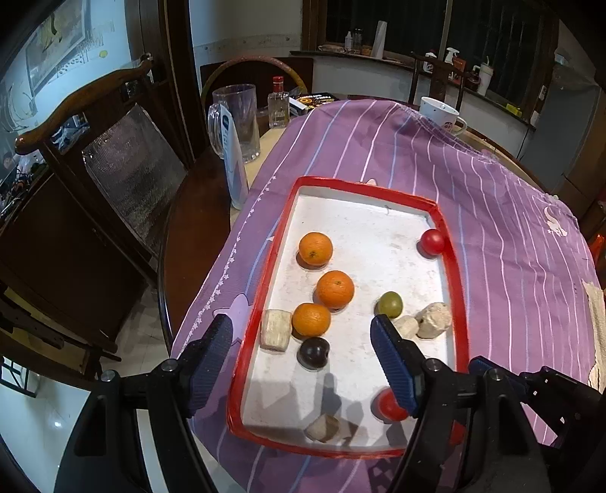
How far off is the white cup at (439, 112) from whoever took this picture? A rough figure will do.
Answer: 38 centimeters.
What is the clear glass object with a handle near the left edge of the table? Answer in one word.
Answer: Pitcher
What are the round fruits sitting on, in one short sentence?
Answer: They are on a white tray with a red rim.
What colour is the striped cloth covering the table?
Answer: Purple
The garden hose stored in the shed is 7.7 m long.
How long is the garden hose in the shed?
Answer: 7.7 m
